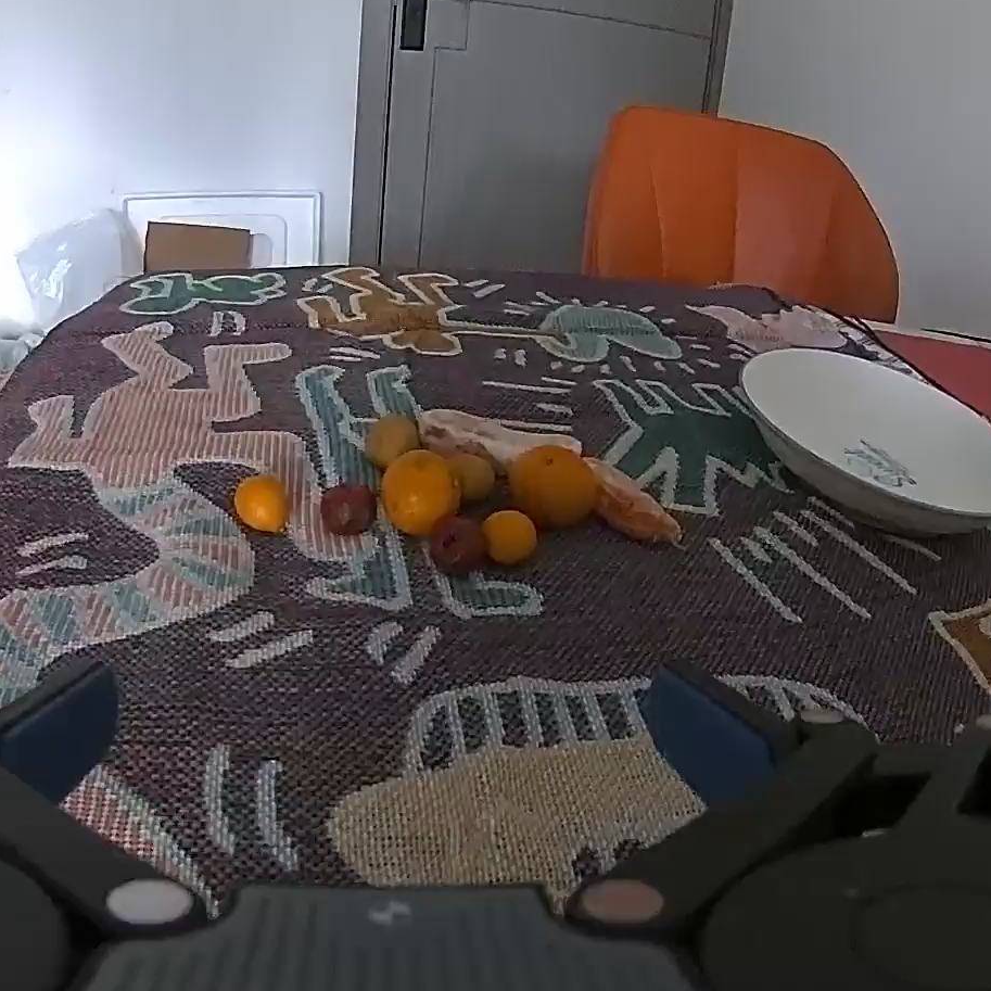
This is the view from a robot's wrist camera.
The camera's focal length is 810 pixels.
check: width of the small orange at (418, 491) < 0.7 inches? nope
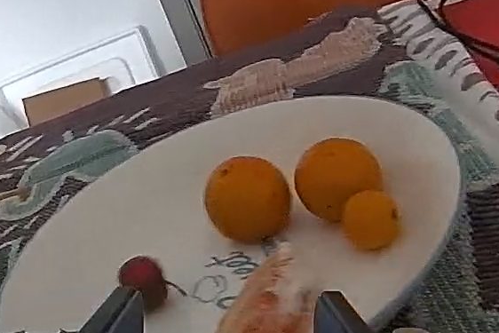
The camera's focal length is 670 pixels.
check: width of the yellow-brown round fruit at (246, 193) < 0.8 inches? nope
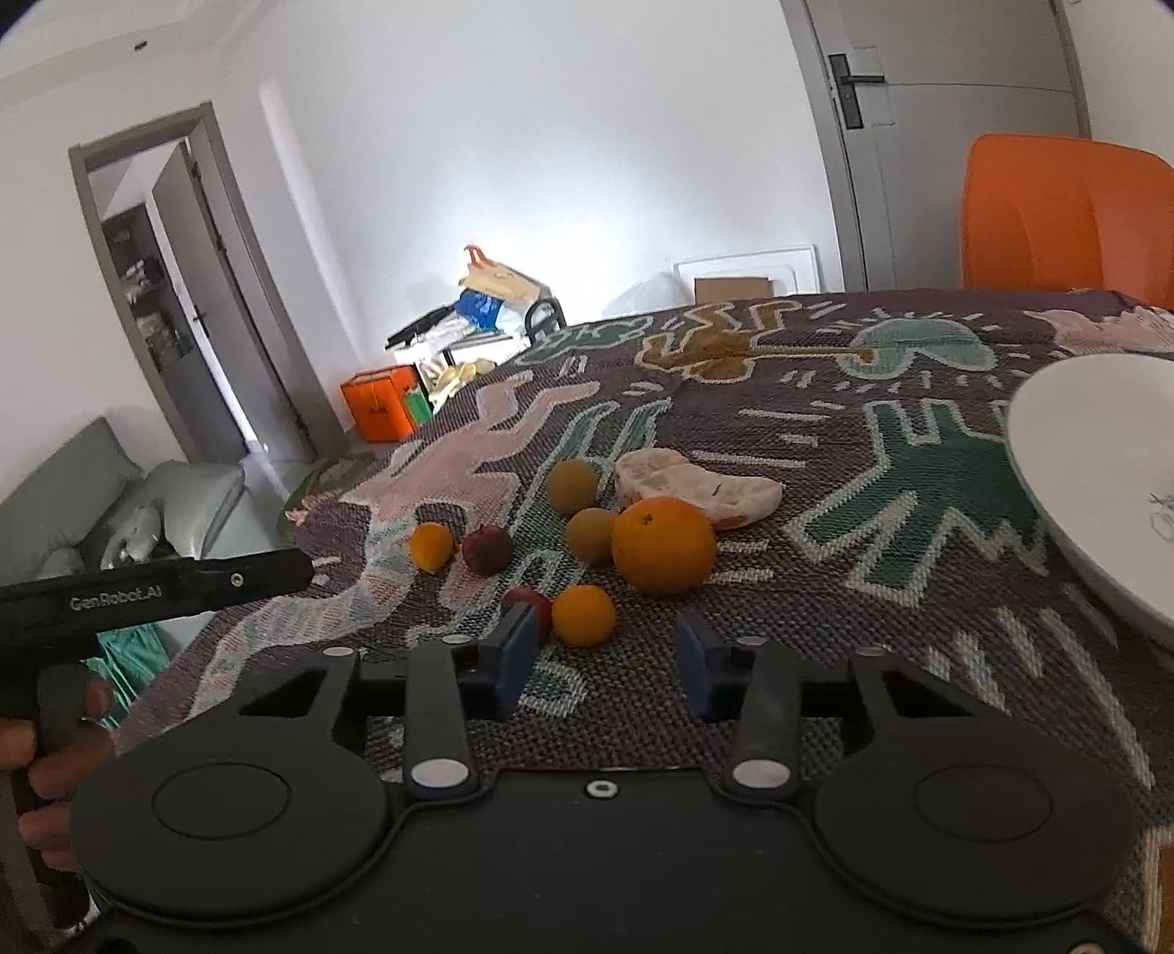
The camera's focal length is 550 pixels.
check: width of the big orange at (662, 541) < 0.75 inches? nope
